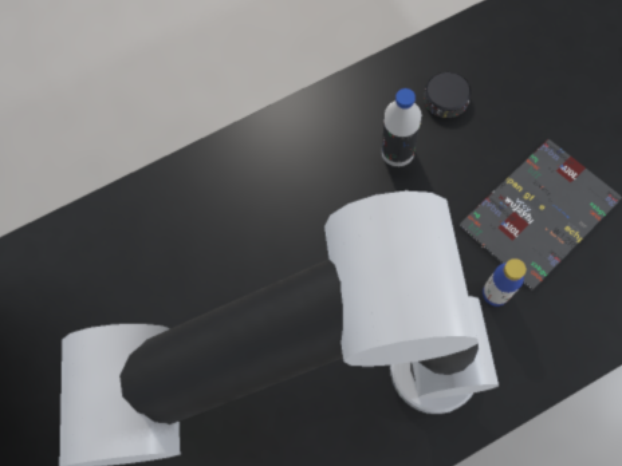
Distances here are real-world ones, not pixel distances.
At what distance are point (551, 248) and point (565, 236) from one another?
3.3 centimetres

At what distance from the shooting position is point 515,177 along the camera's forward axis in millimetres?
1139

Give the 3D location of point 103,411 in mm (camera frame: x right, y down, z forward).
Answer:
(-179, 154, 554)

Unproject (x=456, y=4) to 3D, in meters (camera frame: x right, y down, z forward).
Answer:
(0.500, -0.785, 2.169)

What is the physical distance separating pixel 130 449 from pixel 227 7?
1945mm

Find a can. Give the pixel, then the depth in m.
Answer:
(447, 94), 1.178 m

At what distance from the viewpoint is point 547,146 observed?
1.157m

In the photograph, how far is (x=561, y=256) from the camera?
42.62 inches

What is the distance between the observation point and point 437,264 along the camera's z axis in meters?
0.476

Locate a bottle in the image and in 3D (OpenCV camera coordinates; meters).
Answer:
(504,283), at (0.295, 0.076, 0.969)

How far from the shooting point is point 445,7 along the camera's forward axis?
2167 millimetres

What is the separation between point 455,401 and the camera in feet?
3.234

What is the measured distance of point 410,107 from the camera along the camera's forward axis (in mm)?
1021

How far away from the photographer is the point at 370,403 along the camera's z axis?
1.026 meters

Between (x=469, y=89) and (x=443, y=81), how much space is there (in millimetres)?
52
